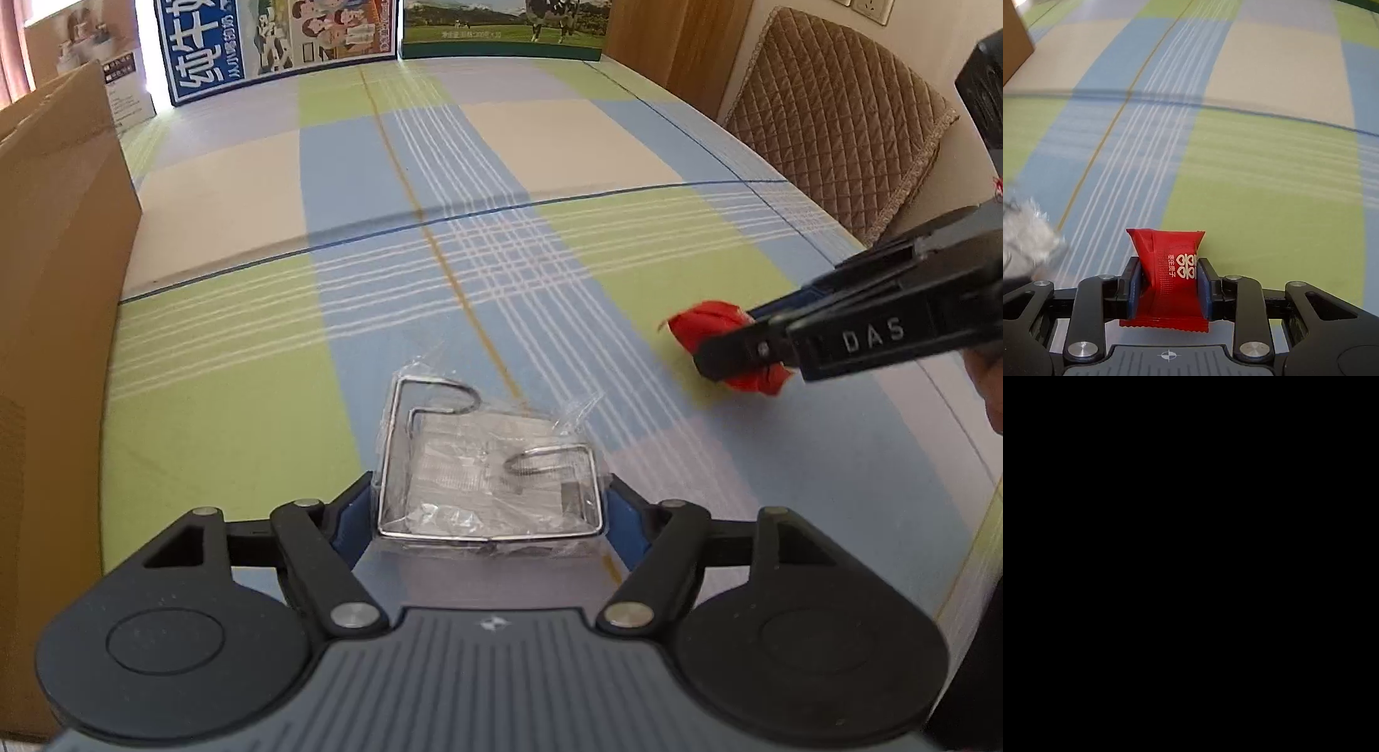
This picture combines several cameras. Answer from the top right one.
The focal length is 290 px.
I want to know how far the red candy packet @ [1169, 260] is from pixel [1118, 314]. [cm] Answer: Roughly 4.4 cm
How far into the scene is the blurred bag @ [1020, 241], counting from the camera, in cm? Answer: Roughly 17.4 cm
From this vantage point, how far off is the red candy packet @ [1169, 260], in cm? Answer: Roughly 13.1 cm
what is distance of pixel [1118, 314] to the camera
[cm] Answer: Roughly 9.0 cm
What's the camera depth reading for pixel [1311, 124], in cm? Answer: Roughly 24.0 cm
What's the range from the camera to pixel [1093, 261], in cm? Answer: Roughly 19.0 cm
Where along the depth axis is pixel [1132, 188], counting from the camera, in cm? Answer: Roughly 22.0 cm
